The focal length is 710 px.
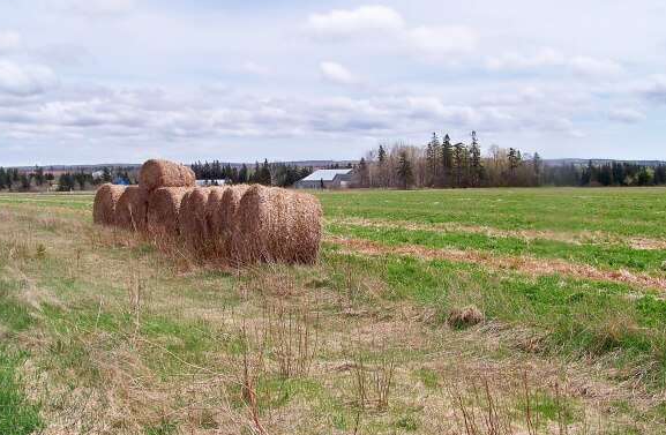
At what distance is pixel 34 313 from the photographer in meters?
9.82

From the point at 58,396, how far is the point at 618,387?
5.42m

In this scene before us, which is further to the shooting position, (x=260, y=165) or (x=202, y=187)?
(x=260, y=165)

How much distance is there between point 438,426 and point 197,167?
206 feet

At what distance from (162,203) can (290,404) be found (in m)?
17.7

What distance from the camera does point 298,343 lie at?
8613mm

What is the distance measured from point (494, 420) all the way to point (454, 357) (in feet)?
7.42

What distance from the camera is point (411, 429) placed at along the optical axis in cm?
600

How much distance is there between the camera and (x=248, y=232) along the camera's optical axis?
1625cm

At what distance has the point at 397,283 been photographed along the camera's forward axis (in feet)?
41.1

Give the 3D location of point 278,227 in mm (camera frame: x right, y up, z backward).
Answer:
(-1231, -235, -16006)

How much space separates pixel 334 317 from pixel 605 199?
23.0 meters

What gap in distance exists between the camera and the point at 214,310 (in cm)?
1113

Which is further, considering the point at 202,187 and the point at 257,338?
the point at 202,187

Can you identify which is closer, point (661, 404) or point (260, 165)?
point (661, 404)

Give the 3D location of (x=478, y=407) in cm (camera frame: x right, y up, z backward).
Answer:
(132, -173, -650)

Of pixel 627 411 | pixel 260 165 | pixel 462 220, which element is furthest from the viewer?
pixel 260 165

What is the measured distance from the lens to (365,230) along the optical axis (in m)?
25.9

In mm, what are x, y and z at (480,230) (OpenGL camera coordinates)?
(5153, -442, -24894)

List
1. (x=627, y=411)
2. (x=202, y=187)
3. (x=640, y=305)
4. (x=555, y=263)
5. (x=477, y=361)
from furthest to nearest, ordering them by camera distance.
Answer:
(x=202, y=187), (x=555, y=263), (x=640, y=305), (x=477, y=361), (x=627, y=411)

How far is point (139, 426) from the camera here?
5813 millimetres

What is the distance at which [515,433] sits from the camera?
19.2 ft

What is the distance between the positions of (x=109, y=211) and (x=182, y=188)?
242 inches
